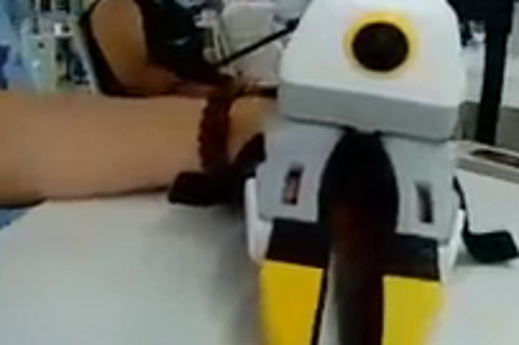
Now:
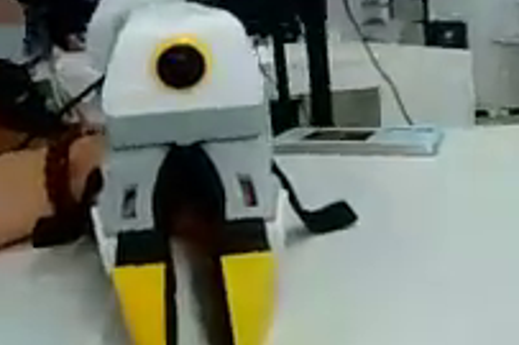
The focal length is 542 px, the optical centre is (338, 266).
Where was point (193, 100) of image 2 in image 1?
[383, 86]
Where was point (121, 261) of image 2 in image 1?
[273, 254]
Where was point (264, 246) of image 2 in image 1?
[433, 273]
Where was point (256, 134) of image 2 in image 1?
[444, 139]
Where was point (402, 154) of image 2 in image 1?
out of view
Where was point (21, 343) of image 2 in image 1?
[134, 306]
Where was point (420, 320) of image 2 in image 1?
out of view
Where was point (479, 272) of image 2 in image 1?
out of view
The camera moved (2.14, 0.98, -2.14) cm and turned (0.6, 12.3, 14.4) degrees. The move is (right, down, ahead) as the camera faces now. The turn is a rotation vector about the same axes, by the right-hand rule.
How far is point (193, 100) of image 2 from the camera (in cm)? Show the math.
Match in image 1: (383, 86)
Lens distortion: too large to triangulate
Depth ≈ 23.2 cm
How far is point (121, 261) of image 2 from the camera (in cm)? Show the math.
Match in image 1: (273, 254)
Lens distortion: too large to triangulate
Depth ≈ 19.7 cm
